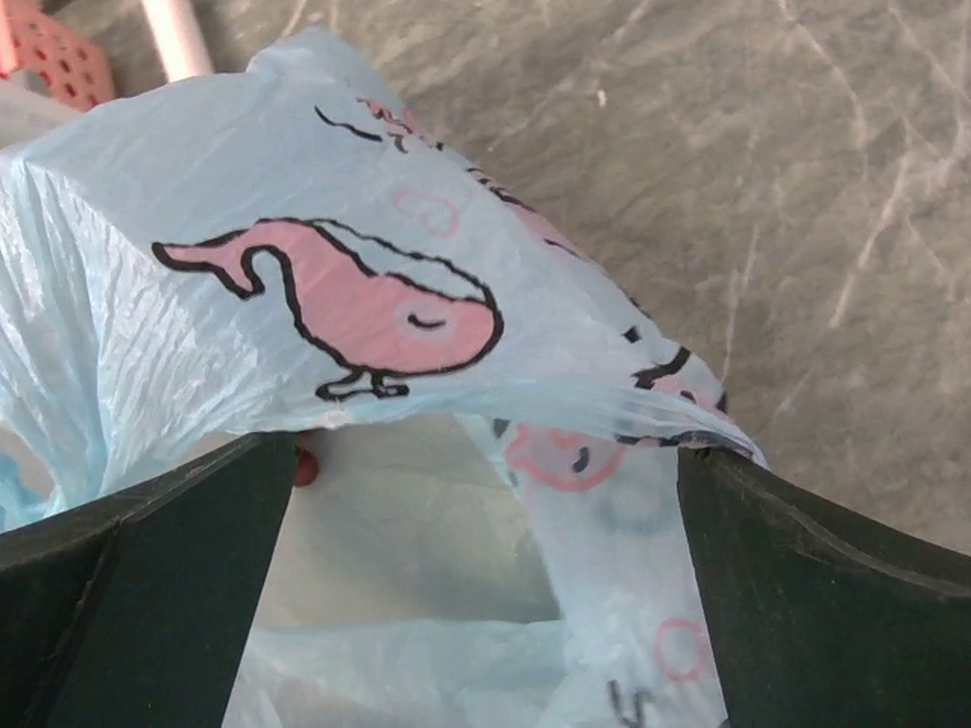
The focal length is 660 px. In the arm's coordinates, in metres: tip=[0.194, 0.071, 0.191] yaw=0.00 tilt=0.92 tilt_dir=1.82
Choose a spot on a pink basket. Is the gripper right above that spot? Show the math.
Pink basket: pixel (40, 46)
Spot straight below the gripper: (610, 401)
Error right in the image ≈ -0.296 m
Error up in the image ≈ 0.189 m
Image right, in the arm's axes = (cos(yaw), sin(yaw)) = (cos(0.00), sin(0.00)) = (1.000, 0.000)
Image up, in the arm's axes = (-sin(yaw), cos(yaw)) = (0.000, 1.000)
Move = error right × image right + error up × image up = -0.296 × (1.000, 0.000) + 0.189 × (0.000, 1.000) = (-0.296, 0.189) m
Target = tip + move = (0.194, 0.071) + (-0.296, 0.189) = (-0.102, 0.260) m
Length of the move = √((-0.296)² + 0.189²) = 0.351 m
Lined up (within 0.02 m)? 0.351 ≥ 0.02, so no
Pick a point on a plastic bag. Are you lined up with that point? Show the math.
Plastic bag: pixel (231, 264)
Spot straight below the gripper: (610, 401)
Error right in the image ≈ -0.051 m
Error up in the image ≈ 0.040 m
Image right, in the arm's axes = (cos(yaw), sin(yaw)) = (cos(0.00), sin(0.00)) = (1.000, 0.000)
Image up, in the arm's axes = (-sin(yaw), cos(yaw)) = (0.000, 1.000)
Move = error right × image right + error up × image up = -0.051 × (1.000, 0.000) + 0.040 × (0.000, 1.000) = (-0.051, 0.040) m
Target = tip + move = (0.194, 0.071) + (-0.051, 0.040) = (0.143, 0.111) m
Length of the move = √((-0.051)² + 0.040²) = 0.065 m
Lined up (within 0.02 m)? 0.065 ≥ 0.02, so no
